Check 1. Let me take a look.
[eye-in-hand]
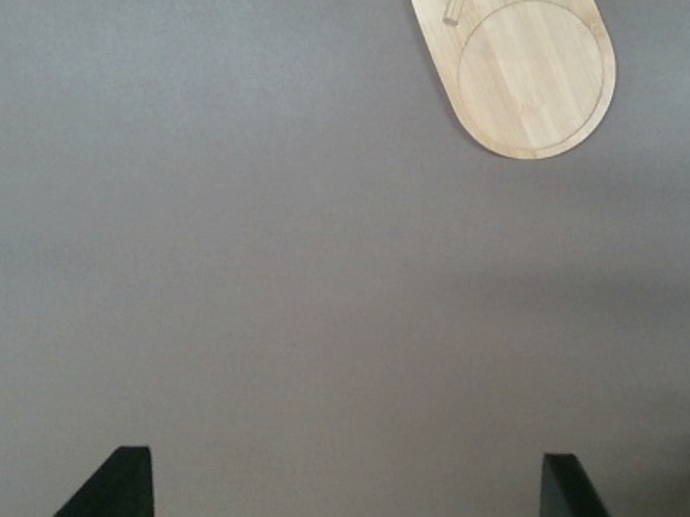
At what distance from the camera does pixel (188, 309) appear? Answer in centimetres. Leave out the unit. 61.3
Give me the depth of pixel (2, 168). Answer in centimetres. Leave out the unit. 60.1
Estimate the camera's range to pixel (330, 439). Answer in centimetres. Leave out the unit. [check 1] 62.8
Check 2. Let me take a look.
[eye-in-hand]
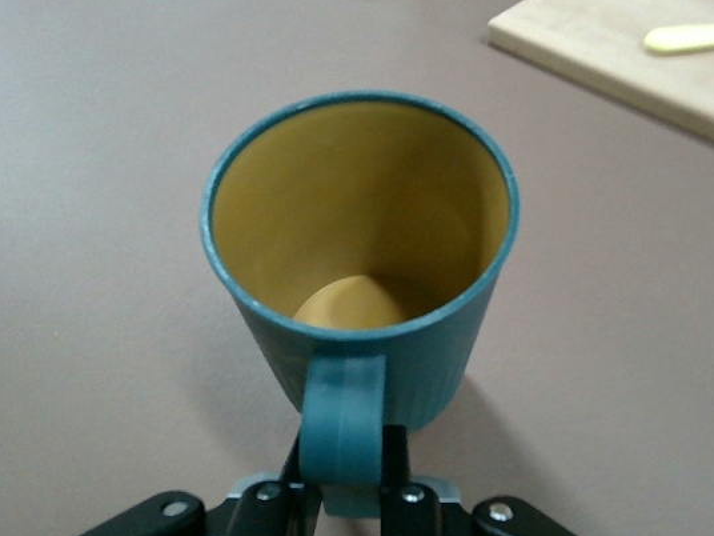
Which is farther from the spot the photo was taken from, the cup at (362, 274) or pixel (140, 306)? pixel (140, 306)
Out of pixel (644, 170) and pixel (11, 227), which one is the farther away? pixel (11, 227)
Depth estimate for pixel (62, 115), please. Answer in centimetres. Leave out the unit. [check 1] 58.5
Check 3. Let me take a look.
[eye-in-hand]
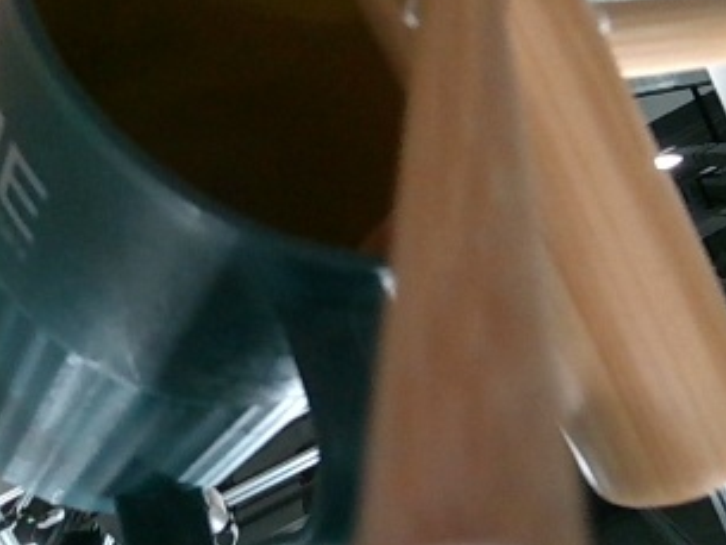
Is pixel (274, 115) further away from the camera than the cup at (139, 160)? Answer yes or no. Yes
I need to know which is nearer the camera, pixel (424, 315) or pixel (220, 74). pixel (424, 315)
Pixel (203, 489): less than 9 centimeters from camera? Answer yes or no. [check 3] No
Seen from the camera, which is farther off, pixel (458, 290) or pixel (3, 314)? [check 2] pixel (3, 314)
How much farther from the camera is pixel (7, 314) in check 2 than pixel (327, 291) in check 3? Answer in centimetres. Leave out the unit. 18.4
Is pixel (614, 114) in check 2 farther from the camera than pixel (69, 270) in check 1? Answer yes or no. No
